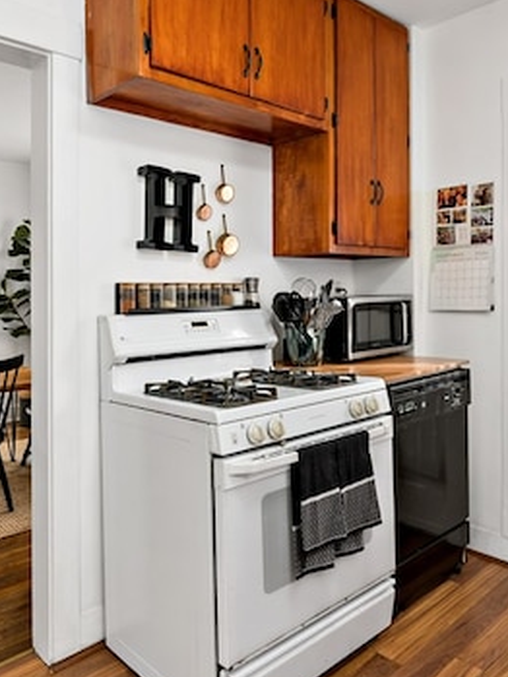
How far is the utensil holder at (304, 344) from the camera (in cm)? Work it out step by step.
Opposite edges: (301, 322), (301, 366)
True size: about 20.5 cm
Size in pixels = 366 - 322 = 44 px
Focal length: about 580 px
Depth = focal length * true size / size in pixels = 580 * 20.5 / 44 = 270.2 cm
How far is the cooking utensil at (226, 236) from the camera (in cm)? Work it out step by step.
Opposite edges: (221, 216), (239, 249)
True size: about 16.6 cm
Size in pixels = sqrt((239 - 221)^2 + (249 - 216)^2) = 38 px
Depth = focal length * true size / size in pixels = 580 * 16.6 / 38 = 253.4 cm
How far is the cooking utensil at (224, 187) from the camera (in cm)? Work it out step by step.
Opposite edges: (224, 164), (216, 201)
True size: about 17.0 cm
Size in pixels = sqrt((224 - 216)^2 + (201 - 164)^2) = 38 px
Depth = focal length * true size / size in pixels = 580 * 17.0 / 38 = 259.5 cm
